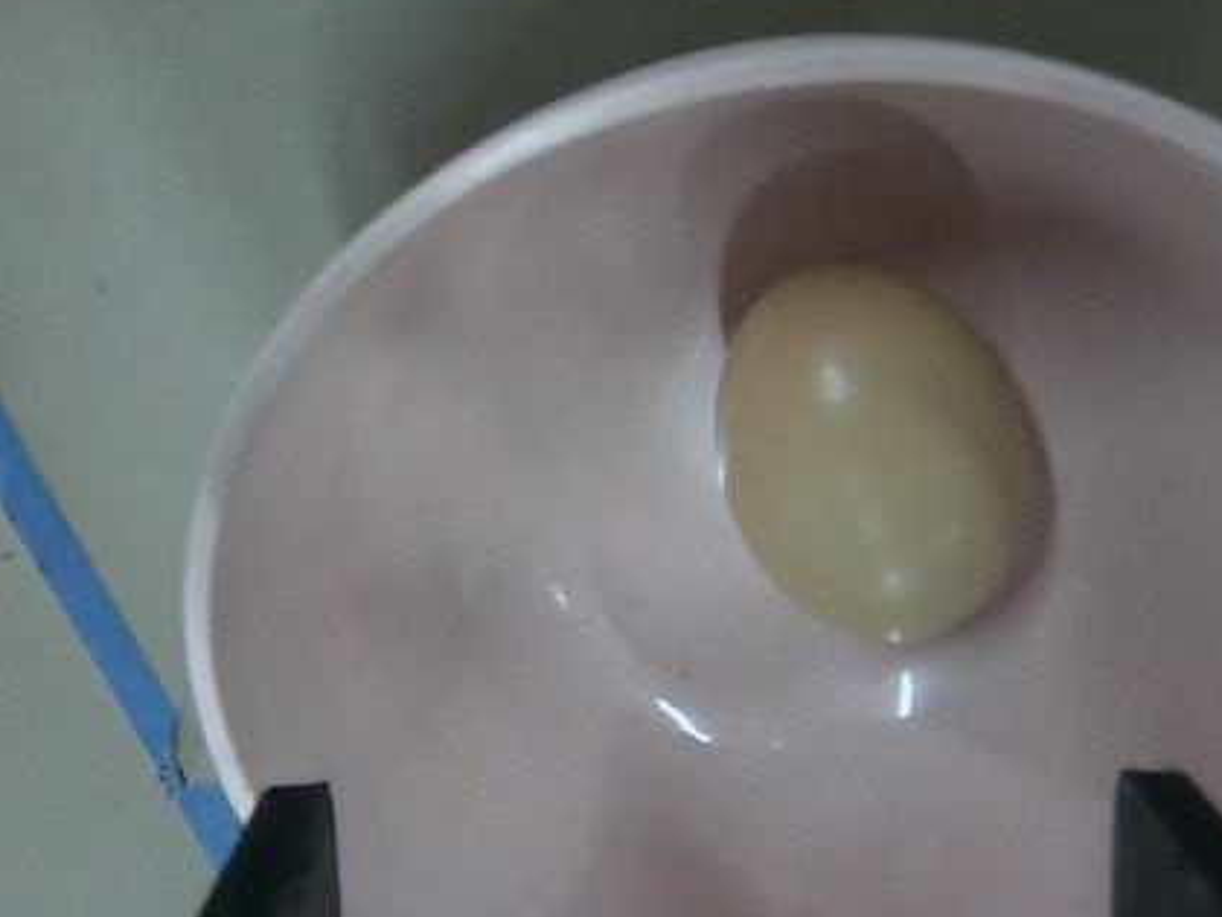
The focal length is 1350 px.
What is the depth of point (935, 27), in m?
0.191
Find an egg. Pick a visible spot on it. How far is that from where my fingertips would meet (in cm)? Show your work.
Where the fingertips would meet: at (714, 822), depth ≈ 16.0 cm
Egg: at (877, 443), depth ≈ 18.2 cm
Forward = object depth - fingertip depth = 18.2 - 16.0 = 2.2 cm
Right of the fingertips ≈ 2.4 cm
Down from the fingertips ≈ -4.3 cm
Straight-line distance = √(forward² + right² + down²) = √(2.2² + 2.4² + (-4.3)²) = 5.4 cm
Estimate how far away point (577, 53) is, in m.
0.195
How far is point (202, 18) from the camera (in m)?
0.194
